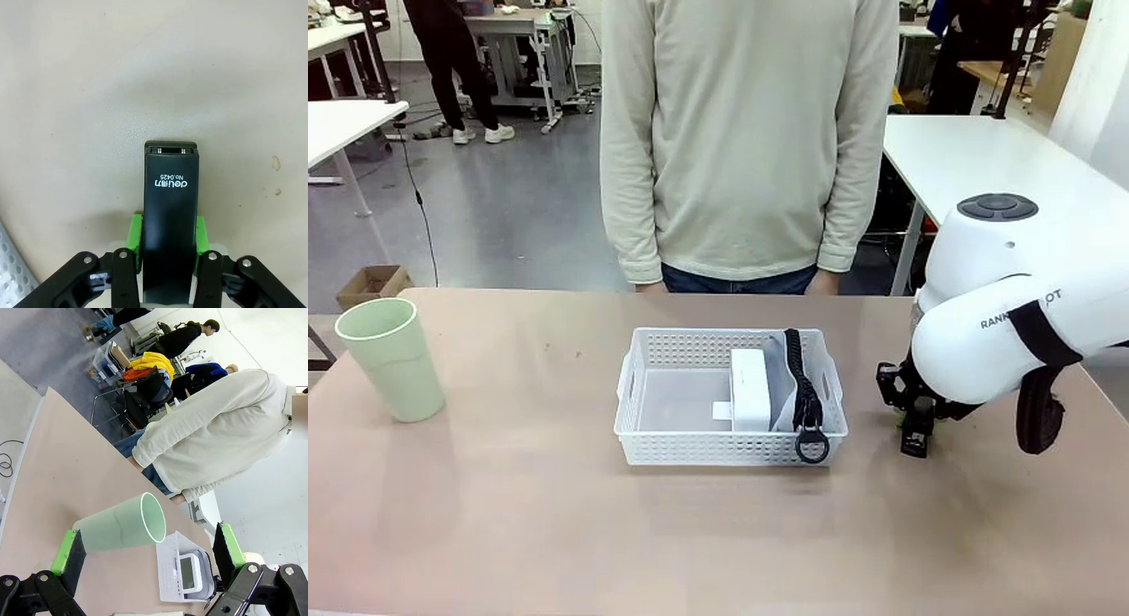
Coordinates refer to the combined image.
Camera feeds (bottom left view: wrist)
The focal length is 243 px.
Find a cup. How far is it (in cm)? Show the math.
Pixel: (116, 527)
Edges: (112, 506), (129, 546)
Size in pixels = √((129 − 112)² + (546 − 506)²) = 43 px
Physical size ≈ 7.5 cm
Depth = focal length × physical size / size in pixels = 243 × 7.5 / 43 = 42.4 cm
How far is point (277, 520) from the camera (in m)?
3.338
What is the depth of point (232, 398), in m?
0.709
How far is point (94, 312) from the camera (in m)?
3.738
